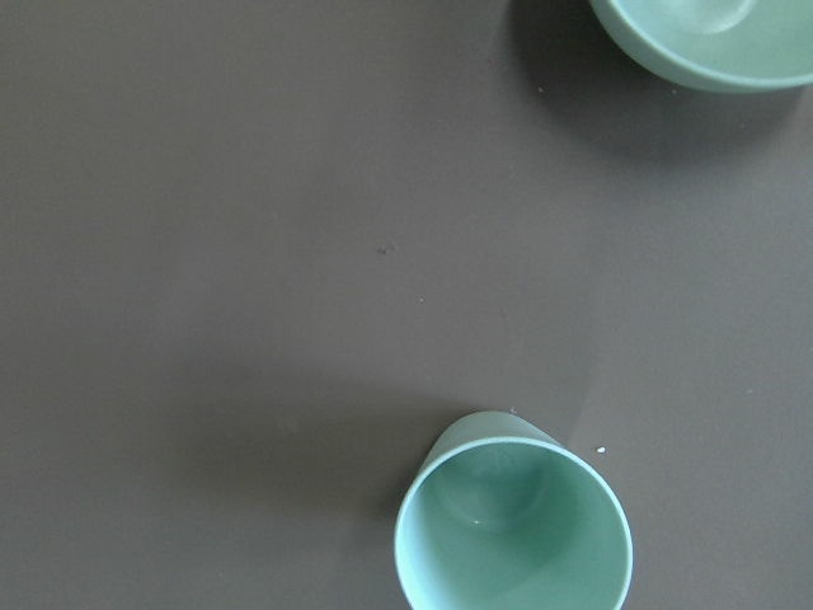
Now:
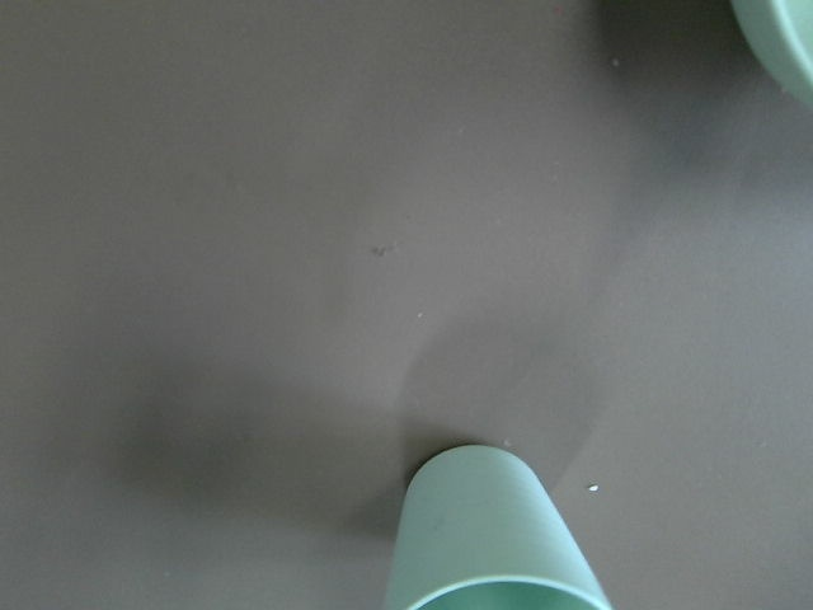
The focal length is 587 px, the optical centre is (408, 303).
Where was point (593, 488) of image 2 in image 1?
[601, 450]
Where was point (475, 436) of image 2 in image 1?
[485, 404]
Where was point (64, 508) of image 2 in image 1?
[134, 511]
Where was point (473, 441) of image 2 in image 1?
[484, 408]
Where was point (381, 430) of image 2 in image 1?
[402, 408]
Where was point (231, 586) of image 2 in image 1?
[279, 584]
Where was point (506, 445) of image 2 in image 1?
[512, 412]
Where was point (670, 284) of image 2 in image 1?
[624, 251]
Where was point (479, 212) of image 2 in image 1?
[459, 211]
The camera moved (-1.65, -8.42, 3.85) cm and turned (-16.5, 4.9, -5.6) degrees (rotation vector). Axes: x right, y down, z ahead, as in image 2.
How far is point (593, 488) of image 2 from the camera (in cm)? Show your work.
Match in image 1: (601, 450)
Lens distortion: small
Corrected for the turn = (601, 450) rotated by (16.5, -4.9, 5.6) degrees = (535, 291)
Disparity in y = 291 - 488 = -197 px
Pixels from centre = 291 - 303 = -12 px
Depth = (focal length * move down - pixels from centre * move ahead) / disparity = (587 * (-8.42) - (-12) * 3.85) / (-197) = (-4942.54 - (-46.2)) / (-197) = -4896.34 / (-197) = 24.9 cm
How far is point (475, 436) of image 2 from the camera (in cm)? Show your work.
Match in image 1: (485, 404)
Lens distortion: small
Corrected for the turn = (485, 404) rotated by (16.5, -4.9, 5.6) degrees = (432, 238)
Disparity in y = 238 - 436 = -198 px
Pixels from centre = 238 - 303 = -65 px
Depth = (focal length * move down - pixels from centre * move ahead) / disparity = (587 * (-8.42) - (-65) * 3.85) / (-198) = (-4942.54 - (-250.25)) / (-198) = -4692.29 / (-198) = 23.7 cm
